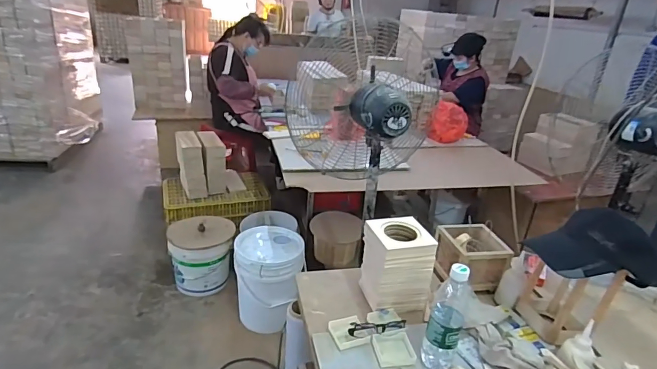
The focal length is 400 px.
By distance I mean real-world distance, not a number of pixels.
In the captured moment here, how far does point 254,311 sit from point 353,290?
2.808 feet

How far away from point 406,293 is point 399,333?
0.357ft

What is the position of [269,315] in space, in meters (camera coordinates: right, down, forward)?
(-0.253, 0.562, 1.732)

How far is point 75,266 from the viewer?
210.8 centimetres

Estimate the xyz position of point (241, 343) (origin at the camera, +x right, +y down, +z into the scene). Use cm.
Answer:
(-37.2, 67.6, 171.9)

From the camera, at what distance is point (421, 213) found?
2.905 m

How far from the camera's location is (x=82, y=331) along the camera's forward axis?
5.666 feet

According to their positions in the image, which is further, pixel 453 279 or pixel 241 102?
pixel 241 102

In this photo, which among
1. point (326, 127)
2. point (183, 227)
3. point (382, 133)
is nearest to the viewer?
point (382, 133)

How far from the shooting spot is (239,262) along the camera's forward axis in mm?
1680

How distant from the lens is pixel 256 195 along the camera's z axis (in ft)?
7.771

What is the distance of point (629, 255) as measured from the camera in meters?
0.816

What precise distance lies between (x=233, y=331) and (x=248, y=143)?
1390 mm

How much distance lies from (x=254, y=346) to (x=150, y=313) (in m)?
0.503

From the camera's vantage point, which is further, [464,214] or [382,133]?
[464,214]

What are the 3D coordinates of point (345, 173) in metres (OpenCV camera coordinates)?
(0.061, -0.040, 1.462)

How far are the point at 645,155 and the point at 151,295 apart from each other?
2.079m

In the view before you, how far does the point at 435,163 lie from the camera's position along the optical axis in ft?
7.531

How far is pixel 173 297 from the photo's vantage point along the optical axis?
1914 millimetres

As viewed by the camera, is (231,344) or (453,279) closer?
(453,279)

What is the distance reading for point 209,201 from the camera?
7.428ft

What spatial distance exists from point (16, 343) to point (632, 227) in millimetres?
2242

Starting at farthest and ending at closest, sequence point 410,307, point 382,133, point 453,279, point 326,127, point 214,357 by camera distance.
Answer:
point 326,127, point 214,357, point 382,133, point 410,307, point 453,279
